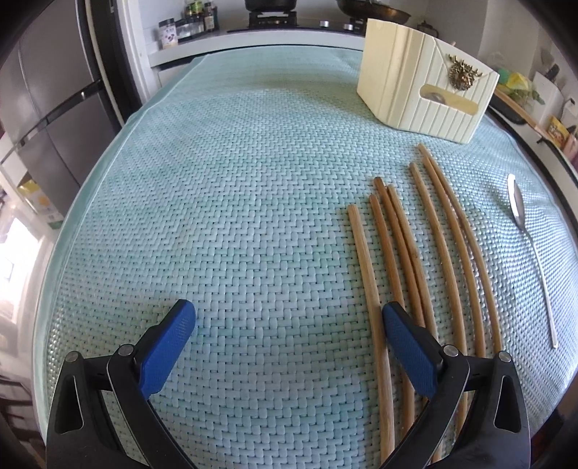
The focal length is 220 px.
Estimate how far the spot at (407,292) lies from the spot at (458,251) in the physical scene.
A: 113 millimetres
B: 60 millimetres
Answer: B
Need depth of the spot at (458,251) from the camera.
A: 129 millimetres
B: 60 millimetres
Answer: A
Give me the range from the camera to the spot at (407,292).
A: 66 millimetres
B: 116 millimetres
Answer: B
What distance separates the spot at (436,280) from the camera?
A: 69 millimetres
B: 118 millimetres
Answer: B
How far is the spot at (215,253) to the spot at (407,260)?
A: 190 millimetres
B: 117 millimetres
C: 72 millimetres
D: 44 millimetres
Answer: B
